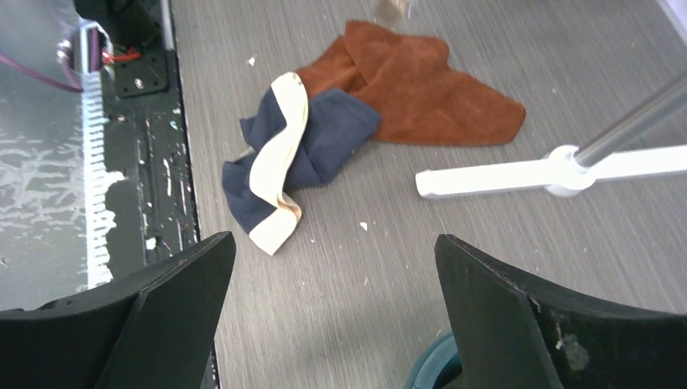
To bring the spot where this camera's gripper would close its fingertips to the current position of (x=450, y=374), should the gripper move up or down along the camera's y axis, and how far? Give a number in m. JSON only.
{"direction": "down", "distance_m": 0.134}

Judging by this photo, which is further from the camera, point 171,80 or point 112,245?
point 171,80

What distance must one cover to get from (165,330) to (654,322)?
0.332ft

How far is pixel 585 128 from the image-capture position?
0.453 metres

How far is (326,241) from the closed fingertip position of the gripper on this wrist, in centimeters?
26.3

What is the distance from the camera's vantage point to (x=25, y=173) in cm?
43.4

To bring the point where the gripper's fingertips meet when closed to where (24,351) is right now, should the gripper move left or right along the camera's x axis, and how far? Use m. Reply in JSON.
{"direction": "left", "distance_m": 0.044}

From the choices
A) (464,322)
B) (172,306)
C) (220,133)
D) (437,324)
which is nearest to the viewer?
(172,306)

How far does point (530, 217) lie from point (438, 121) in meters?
0.161

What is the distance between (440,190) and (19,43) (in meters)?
0.618

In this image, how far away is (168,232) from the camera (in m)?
0.414

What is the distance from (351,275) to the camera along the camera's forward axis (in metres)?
0.399

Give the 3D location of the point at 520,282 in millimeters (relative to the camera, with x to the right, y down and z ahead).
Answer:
(47, 22, 90)

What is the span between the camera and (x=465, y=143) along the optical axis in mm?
442

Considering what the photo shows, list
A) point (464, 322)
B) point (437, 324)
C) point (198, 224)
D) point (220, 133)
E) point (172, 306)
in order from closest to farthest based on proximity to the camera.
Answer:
1. point (172, 306)
2. point (464, 322)
3. point (437, 324)
4. point (198, 224)
5. point (220, 133)

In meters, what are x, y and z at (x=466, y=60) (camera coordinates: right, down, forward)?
(0.177, -0.193, 0.486)

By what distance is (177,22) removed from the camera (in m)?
0.510

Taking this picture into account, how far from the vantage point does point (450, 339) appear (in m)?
0.301

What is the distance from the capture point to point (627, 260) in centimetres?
40.1

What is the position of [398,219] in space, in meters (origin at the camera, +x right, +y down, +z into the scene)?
(0.070, 0.024, 0.418)

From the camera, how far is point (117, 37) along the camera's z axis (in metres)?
0.452

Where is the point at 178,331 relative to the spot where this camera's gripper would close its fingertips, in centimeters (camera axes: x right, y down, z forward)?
(-4.3, 2.0, -5.0)

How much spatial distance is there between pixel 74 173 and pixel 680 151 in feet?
2.450

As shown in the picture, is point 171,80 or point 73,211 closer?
point 73,211

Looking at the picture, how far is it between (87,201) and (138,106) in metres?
0.138

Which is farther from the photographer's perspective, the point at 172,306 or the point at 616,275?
the point at 616,275

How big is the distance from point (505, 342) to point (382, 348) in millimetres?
313
